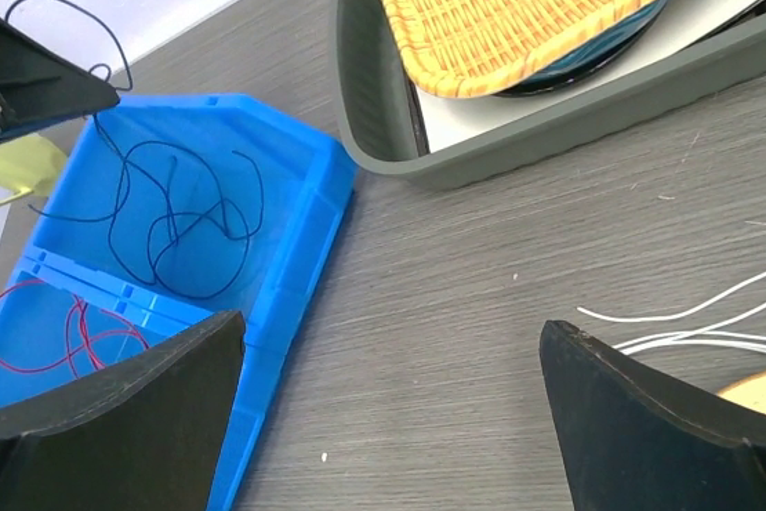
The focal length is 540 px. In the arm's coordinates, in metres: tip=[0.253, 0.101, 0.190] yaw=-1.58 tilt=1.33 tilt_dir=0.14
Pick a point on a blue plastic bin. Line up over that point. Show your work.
Blue plastic bin: at (166, 307)
Where the gripper would land: (567, 419)
Gap right in the image ~ -0.204 m
Gap up in the image ~ 0.066 m
Image right, in the arm's axes = (cos(yaw), sin(yaw)) = (cos(-1.58), sin(-1.58)) = (-0.009, -1.000)
Image up, in the arm's axes = (-sin(yaw), cos(yaw)) = (1.000, -0.009)
Move = gap right * image right + gap up * image up = -0.204 * (-0.009, -1.000) + 0.066 * (1.000, -0.009) = (0.068, 0.203) m
Goal = tip + move = (0.253, 0.101) + (0.068, 0.203) = (0.321, 0.304) m
Distance to move = sqrt(0.068**2 + 0.203**2) = 0.214 m
Lined up before moving (within 0.02 m)? 0.214 >= 0.02, so no
